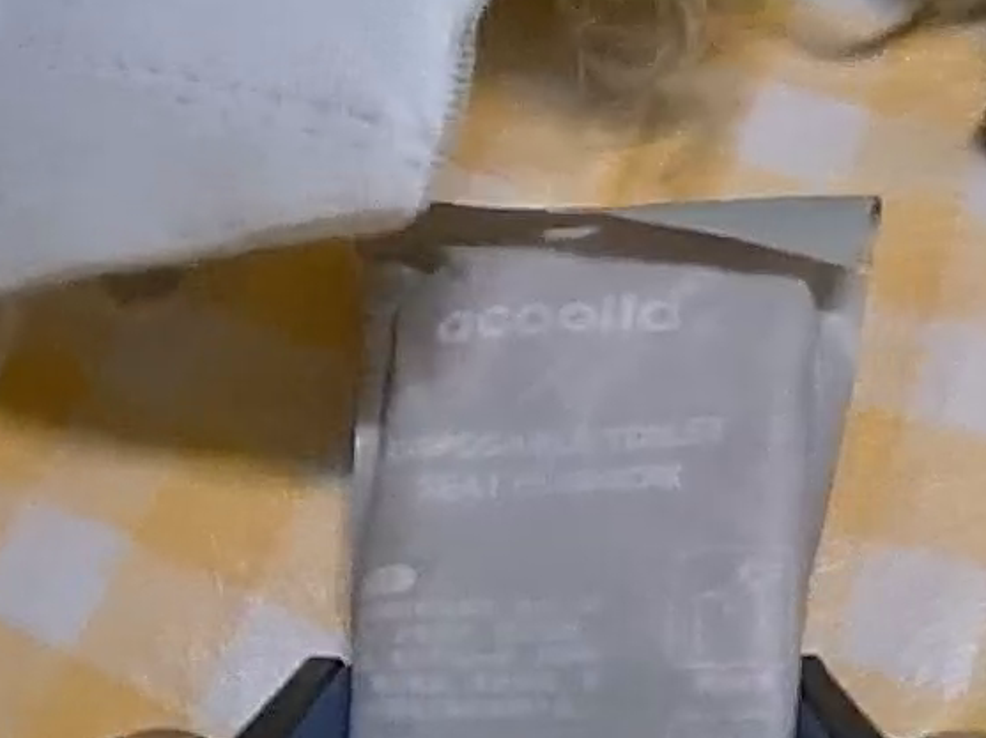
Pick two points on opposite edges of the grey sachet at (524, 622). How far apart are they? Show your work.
Physical span ≈ 4.7 cm
Edges: (349, 608), (797, 646)
Span in pixels = √((797 - 349)² + (646 - 608)²) = 450 px
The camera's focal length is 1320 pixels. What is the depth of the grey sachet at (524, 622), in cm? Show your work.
Distance from the camera = focal length × physical span / span in pixels = 1320 × 4.7 / 450 = 13.8 cm
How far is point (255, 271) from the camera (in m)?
0.207
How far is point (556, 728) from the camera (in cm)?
12.9
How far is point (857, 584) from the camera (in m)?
0.186
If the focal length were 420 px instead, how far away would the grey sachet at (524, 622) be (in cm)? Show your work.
Distance from the camera = focal length × physical span / span in pixels = 420 × 4.7 / 450 = 4.4 cm
